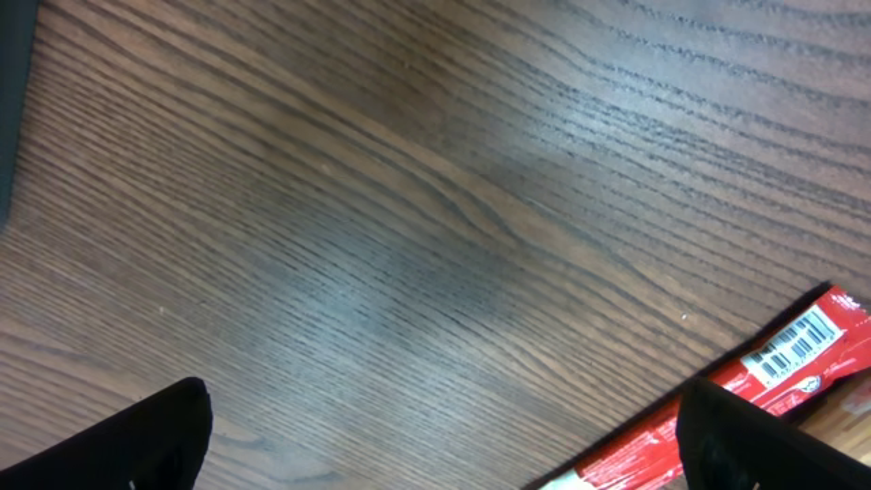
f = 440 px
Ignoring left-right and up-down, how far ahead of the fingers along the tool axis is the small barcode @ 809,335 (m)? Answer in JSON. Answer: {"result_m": 0.062}
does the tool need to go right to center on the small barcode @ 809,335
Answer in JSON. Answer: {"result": true}
